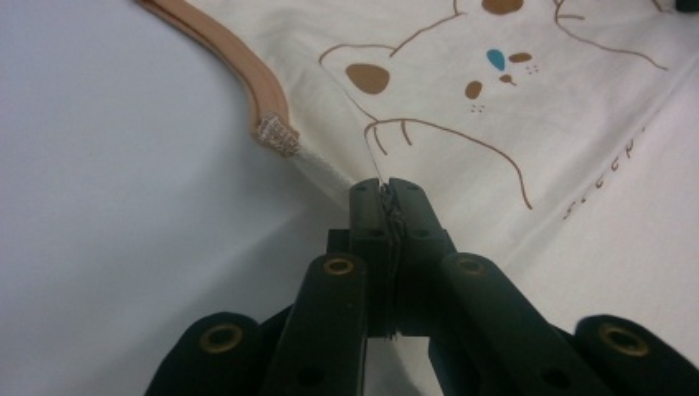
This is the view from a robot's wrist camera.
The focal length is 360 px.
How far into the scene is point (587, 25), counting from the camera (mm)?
221 mm

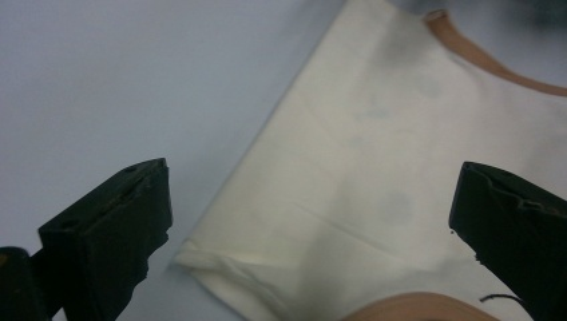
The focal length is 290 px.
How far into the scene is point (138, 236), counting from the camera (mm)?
73 mm

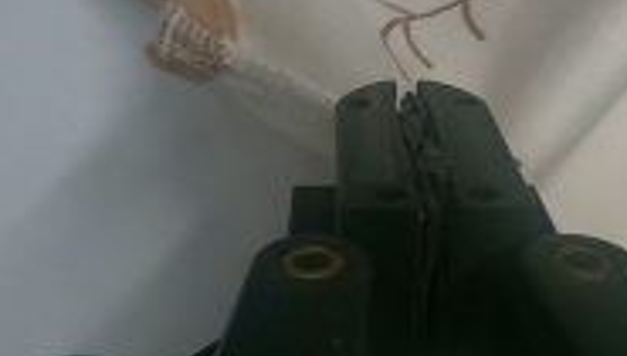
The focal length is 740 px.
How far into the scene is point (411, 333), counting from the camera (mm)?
84 mm

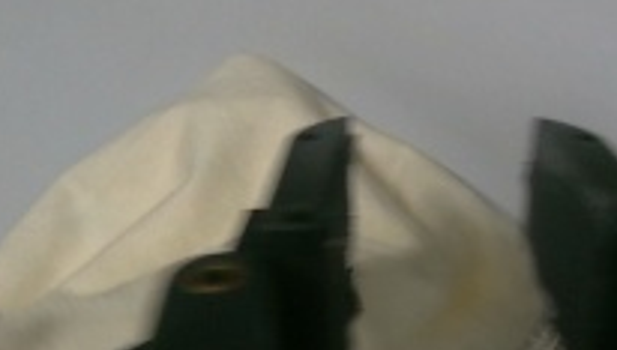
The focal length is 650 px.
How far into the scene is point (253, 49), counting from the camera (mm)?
210 mm

